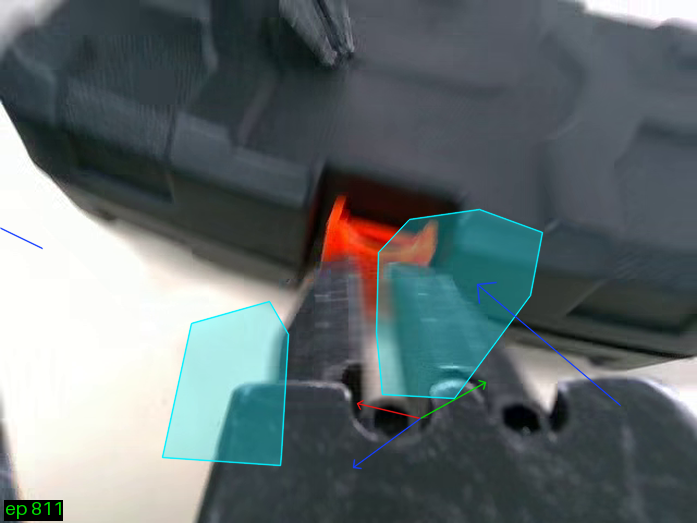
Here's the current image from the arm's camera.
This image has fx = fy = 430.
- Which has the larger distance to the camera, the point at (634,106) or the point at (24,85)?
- the point at (634,106)
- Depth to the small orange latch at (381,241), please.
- 0.11 m
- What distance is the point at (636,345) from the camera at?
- 0.12 m
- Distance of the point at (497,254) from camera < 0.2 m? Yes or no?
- yes
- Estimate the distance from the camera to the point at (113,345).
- 0.14 m
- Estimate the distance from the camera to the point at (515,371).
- 0.07 m
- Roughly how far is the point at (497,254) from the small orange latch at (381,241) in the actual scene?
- 0.03 m
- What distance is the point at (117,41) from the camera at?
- 0.12 m
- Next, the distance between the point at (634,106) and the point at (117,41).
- 0.16 m
